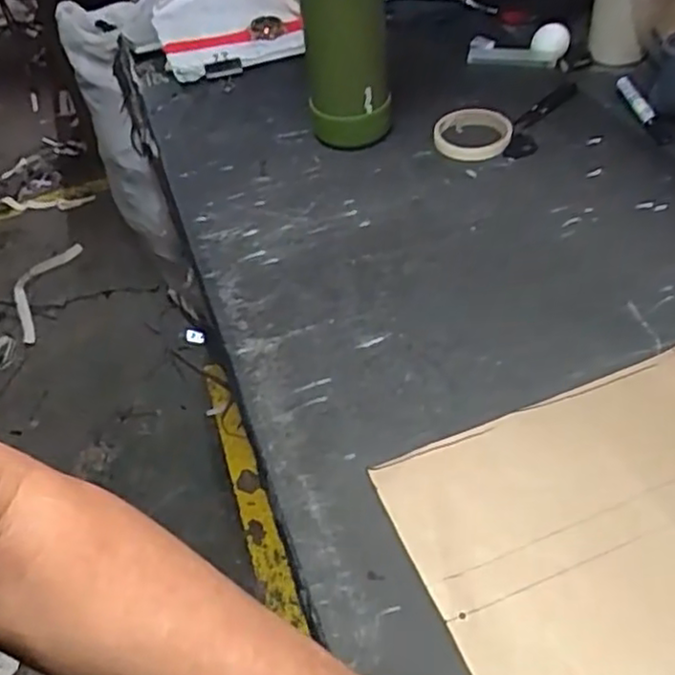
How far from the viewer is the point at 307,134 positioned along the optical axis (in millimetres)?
858

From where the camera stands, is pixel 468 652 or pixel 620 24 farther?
pixel 620 24

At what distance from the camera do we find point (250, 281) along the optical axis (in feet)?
2.207

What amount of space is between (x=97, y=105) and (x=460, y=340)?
0.998 m

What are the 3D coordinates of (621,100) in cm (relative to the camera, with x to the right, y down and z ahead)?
(35.2, -29.3, 86.8)

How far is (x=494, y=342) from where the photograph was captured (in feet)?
1.957

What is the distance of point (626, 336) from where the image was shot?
590 millimetres

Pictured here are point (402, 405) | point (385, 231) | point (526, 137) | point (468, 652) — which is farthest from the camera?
point (526, 137)

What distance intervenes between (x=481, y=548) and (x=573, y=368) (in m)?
0.180

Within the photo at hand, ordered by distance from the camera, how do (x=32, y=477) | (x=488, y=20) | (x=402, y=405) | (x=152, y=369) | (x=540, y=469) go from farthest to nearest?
(x=152, y=369) > (x=488, y=20) > (x=402, y=405) > (x=540, y=469) > (x=32, y=477)

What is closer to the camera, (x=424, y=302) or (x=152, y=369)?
(x=424, y=302)

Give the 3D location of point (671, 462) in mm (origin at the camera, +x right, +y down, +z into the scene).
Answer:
(242, 90, 507)

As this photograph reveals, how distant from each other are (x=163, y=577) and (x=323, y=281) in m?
0.385

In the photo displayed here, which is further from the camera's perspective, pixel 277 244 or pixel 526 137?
pixel 526 137

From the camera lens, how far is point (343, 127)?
2.632 ft

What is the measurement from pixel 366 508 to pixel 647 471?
0.665 ft

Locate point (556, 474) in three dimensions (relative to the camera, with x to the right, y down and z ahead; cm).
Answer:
(15.8, 9.9, 50.4)

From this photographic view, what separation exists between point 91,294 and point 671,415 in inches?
70.79

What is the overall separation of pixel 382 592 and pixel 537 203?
0.439 metres

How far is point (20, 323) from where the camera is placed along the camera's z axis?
2.006 meters

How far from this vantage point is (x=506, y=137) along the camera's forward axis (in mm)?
793

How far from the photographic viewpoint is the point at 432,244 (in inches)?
26.88

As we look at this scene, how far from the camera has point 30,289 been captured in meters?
2.101
